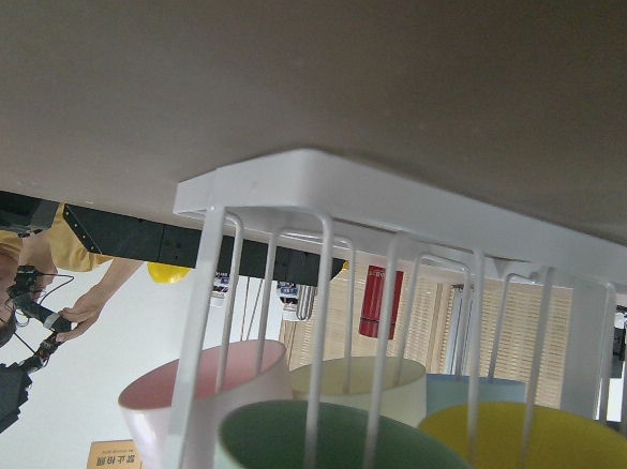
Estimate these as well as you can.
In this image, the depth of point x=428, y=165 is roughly 12.0 centimetres.
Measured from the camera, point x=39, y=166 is 25.0 centimetres away.
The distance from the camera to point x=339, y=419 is 18.2 centimetres.
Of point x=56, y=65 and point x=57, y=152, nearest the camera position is point x=56, y=65.
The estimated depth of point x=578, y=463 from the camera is 18.5 centimetres.
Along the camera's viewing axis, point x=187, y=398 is 16.6 centimetres out.
